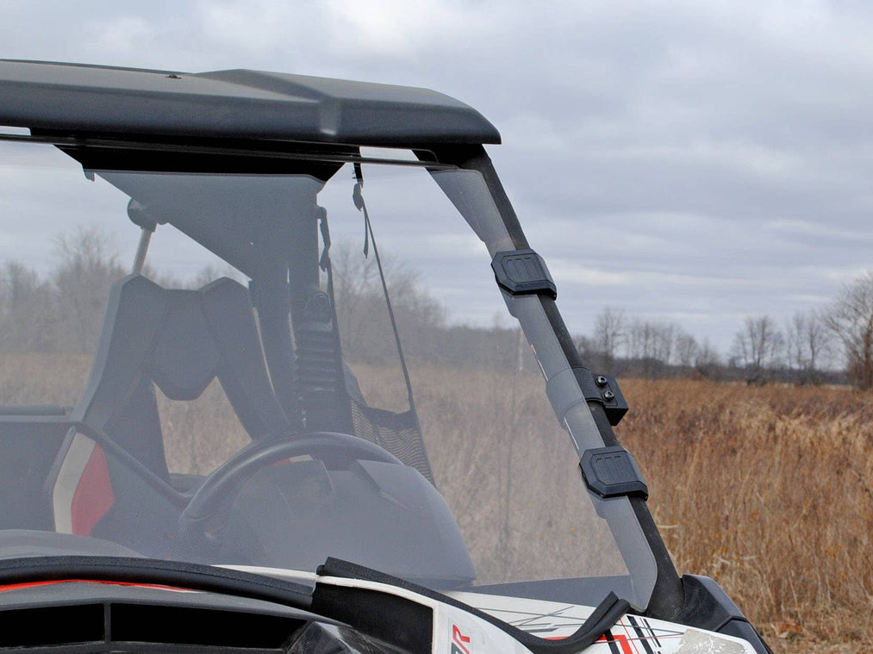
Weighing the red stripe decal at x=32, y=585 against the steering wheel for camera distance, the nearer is the red stripe decal.
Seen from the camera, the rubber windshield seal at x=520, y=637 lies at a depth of 2.16 meters.
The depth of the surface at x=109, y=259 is 2.40 meters.
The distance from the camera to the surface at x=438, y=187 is 2.68 meters.
